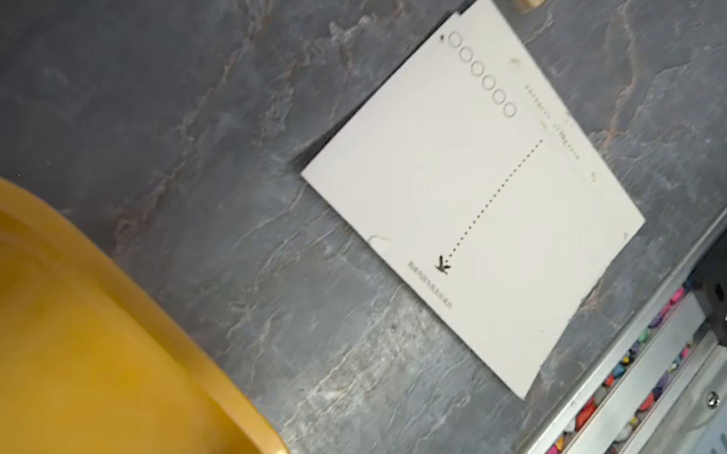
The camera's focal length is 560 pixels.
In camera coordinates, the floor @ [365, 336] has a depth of 245 mm.
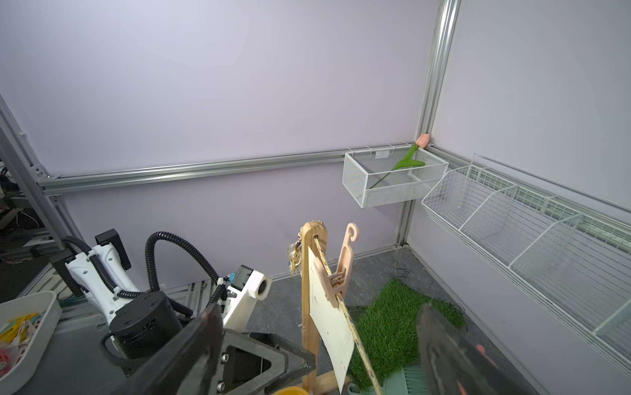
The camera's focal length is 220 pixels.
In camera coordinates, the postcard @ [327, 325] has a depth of 266 mm.
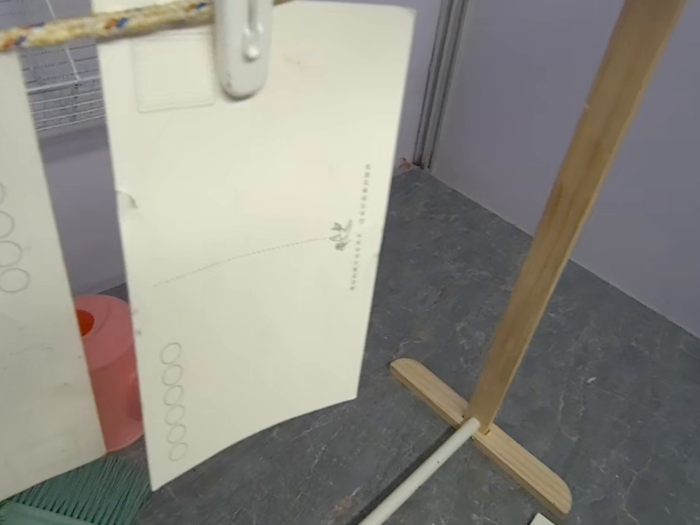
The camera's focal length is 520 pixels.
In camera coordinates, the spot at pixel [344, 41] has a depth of 159 mm.
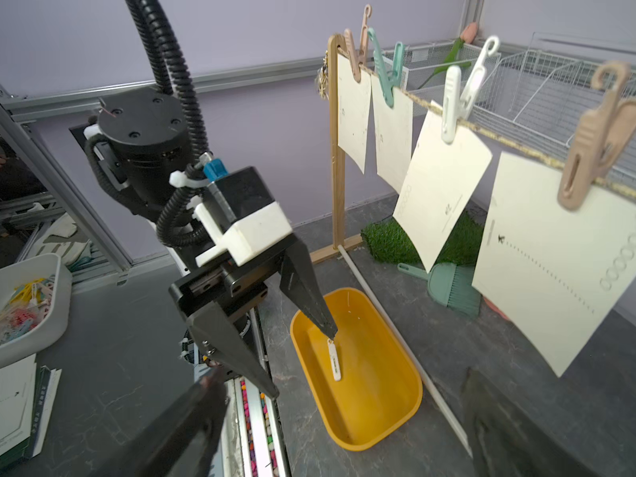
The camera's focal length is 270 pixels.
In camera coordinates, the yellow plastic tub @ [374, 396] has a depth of 468 mm.
